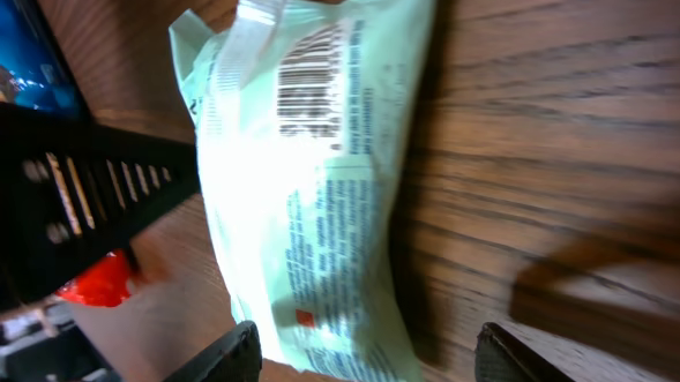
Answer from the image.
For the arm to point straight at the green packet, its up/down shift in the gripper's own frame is 6 cm up.
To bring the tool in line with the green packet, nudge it left.
